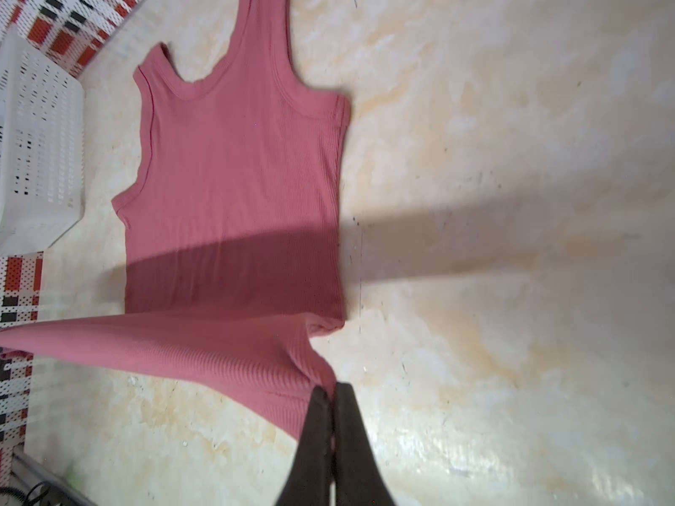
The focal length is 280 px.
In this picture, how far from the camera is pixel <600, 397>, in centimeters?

13.9

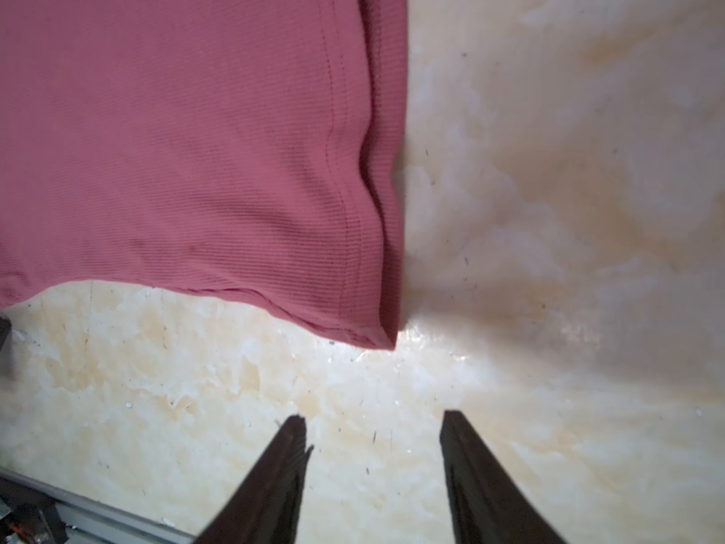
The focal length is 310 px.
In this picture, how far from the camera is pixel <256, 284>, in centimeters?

13.7

